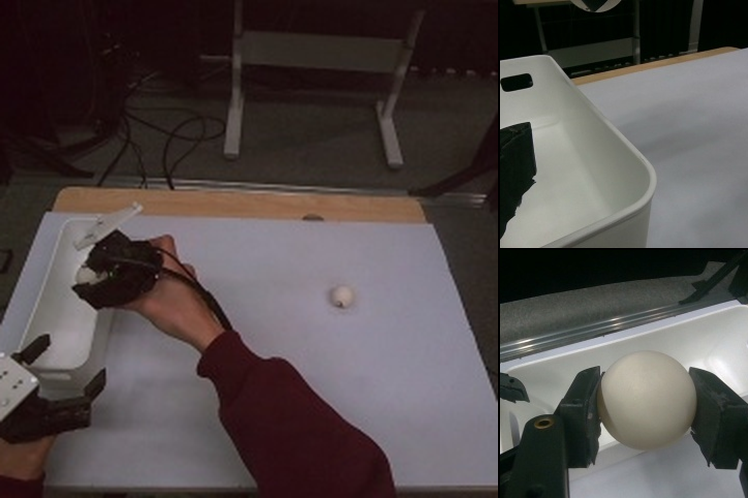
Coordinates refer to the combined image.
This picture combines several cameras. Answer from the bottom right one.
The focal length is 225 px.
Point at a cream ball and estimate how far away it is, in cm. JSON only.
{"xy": [648, 400], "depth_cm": 8.4}
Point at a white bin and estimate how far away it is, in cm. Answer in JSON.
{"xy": [735, 334], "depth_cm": 27.7}
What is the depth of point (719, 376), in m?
0.310
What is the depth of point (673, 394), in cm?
8.6
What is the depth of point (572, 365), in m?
0.225
